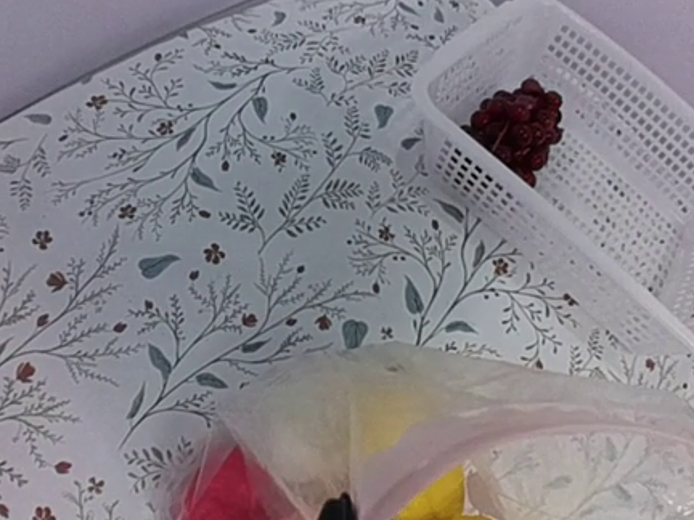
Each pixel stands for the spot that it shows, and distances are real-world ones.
For the log: distance between point (148, 291) and point (244, 315)? Use a full sentence.
The distance from point (148, 291) to point (244, 315) is 7.6 centimetres.
How far is point (73, 369) from where the picture was taken? Use a full sentence.
Along the camera's viewing axis, point (73, 369) is 35.6 centimetres out.
How much distance separates the camera from point (558, 499)? Use a full sentence.
The camera is separated from point (558, 499) by 34.9 centimetres.
Which one is more in the foreground, point (444, 15) or point (249, 69)? Use a full sentence.
The nearer to the camera, of point (444, 15) and point (249, 69), is point (249, 69).
Please determine how far apart point (567, 464) and point (249, 69) are. Use a full sentence.
Point (249, 69) lies at a distance from point (567, 464) of about 44.8 centimetres.
How far off is point (148, 291) from whoever took this picture? Use a full sentence.
Point (148, 291) has a depth from the camera of 39.4 centimetres.
Would point (244, 315) be more than 85 centimetres from the camera in this shot? (yes/no)
No.
